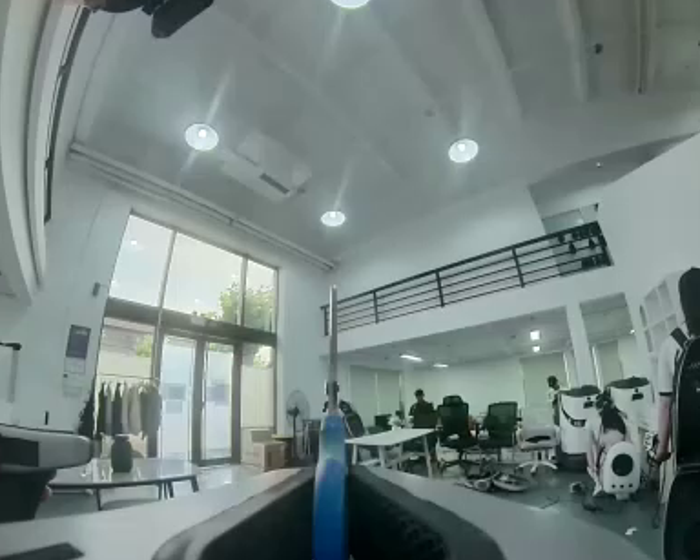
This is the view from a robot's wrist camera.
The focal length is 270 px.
The spot at (168, 110) appears at a camera distance of 3.66 metres.
Weighing the spot at (119, 414) against the spot at (205, 464) for camera distance, the nearer is the spot at (119, 414).
Seen from the camera, the spot at (230, 95) lies at a depth of 3.74 metres.
The spot at (99, 431) and the spot at (119, 414) sit about 0.36 metres from each other.
Looking through the camera, the spot at (99, 431) is about 2.44 metres away.
